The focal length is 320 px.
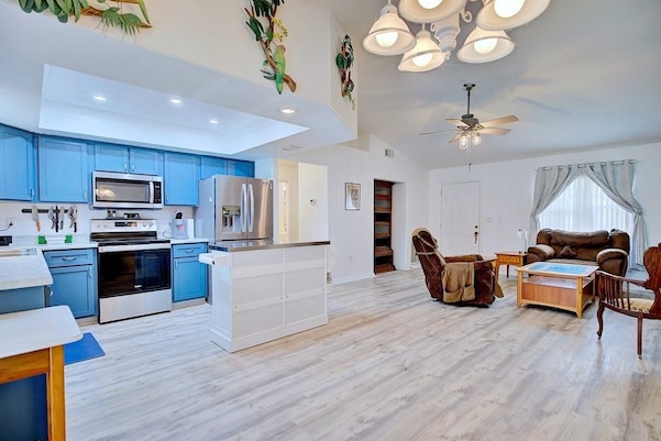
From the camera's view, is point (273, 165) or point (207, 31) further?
point (273, 165)

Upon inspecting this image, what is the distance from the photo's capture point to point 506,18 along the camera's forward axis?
2.14 meters

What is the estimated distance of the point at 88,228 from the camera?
4.05 m

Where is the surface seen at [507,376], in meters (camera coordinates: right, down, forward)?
(1.37, 1.21, 2.53)

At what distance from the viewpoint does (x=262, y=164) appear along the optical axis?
530cm

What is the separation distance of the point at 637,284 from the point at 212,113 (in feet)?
15.5

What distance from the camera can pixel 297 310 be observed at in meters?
3.45

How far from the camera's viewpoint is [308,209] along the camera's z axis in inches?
246

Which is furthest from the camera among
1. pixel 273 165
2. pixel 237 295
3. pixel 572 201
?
pixel 572 201

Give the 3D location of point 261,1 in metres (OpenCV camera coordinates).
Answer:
(-0.50, -1.57, 2.33)

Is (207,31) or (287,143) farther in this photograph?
(287,143)

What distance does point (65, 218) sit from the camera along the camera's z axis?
3916 mm

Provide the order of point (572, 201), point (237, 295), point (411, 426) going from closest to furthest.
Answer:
point (411, 426)
point (237, 295)
point (572, 201)

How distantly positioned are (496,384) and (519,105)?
13.9ft

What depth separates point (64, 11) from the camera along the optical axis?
156 cm

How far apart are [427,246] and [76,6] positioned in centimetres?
422

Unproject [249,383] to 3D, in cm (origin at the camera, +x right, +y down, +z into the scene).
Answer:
(-61, 122, 239)

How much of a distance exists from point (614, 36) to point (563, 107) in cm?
168

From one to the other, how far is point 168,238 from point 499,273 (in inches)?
260

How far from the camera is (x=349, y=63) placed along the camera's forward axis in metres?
3.21

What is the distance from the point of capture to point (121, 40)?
1.78 metres

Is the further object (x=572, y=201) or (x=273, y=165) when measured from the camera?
(x=572, y=201)

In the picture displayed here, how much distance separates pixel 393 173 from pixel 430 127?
1.46m
